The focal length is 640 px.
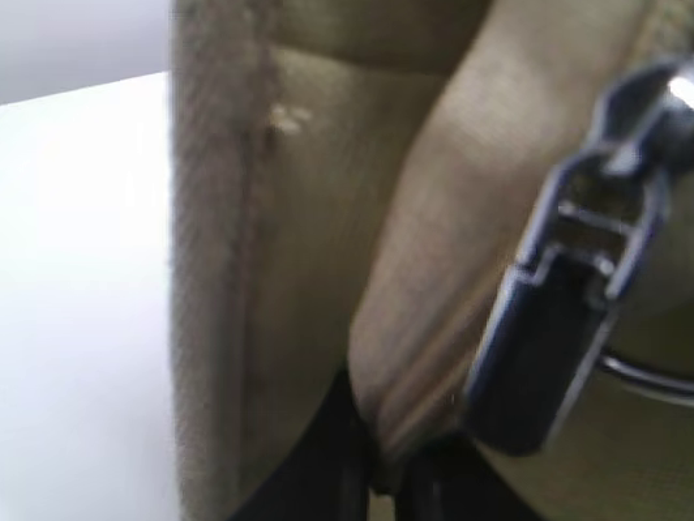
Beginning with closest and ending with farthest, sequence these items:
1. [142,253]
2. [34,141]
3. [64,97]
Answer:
[142,253], [34,141], [64,97]

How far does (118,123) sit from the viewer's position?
343 mm

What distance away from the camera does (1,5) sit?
1.125ft

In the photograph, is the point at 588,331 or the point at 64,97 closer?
the point at 588,331

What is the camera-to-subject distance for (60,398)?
20.4cm

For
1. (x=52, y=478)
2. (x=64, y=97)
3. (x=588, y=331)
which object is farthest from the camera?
(x=64, y=97)

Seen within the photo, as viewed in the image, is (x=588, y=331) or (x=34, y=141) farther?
(x=34, y=141)

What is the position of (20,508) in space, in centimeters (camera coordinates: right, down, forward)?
(-8.6, 6.5, 17.5)

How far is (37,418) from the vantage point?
197 millimetres

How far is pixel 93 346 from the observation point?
0.221 m

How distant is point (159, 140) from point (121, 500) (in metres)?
0.203

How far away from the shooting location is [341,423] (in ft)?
0.306

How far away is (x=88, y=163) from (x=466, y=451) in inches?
10.75

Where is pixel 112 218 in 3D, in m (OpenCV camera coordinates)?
(-0.099, -0.018, 0.278)

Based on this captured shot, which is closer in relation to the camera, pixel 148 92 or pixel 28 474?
pixel 28 474

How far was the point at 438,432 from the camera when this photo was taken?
8.3 cm

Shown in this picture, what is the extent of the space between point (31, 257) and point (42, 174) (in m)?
0.061

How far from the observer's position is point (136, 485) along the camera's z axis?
0.184 m

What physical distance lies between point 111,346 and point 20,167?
125 mm

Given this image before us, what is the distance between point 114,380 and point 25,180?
5.04 inches

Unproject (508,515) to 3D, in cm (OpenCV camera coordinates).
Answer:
(1.8, 2.8, 7.2)

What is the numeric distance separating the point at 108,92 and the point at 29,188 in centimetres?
10.5

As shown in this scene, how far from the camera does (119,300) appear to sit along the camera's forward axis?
0.785ft
